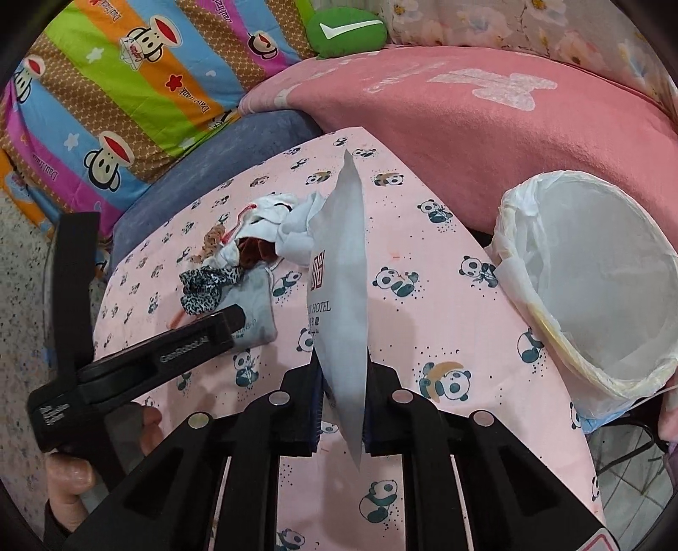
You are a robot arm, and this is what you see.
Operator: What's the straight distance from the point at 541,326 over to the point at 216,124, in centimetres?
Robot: 111.1 centimeters
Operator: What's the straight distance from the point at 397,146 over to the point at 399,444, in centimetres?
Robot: 50.2 centimeters
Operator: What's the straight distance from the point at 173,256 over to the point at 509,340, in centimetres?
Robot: 44.2 centimeters
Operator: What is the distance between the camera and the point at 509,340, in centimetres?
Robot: 15.0 centimeters
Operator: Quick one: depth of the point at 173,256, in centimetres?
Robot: 35.6 centimeters
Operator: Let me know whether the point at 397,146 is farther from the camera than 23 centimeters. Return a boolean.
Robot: true
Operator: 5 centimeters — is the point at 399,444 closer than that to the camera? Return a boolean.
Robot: false
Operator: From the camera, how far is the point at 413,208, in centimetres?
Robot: 24.5 centimeters
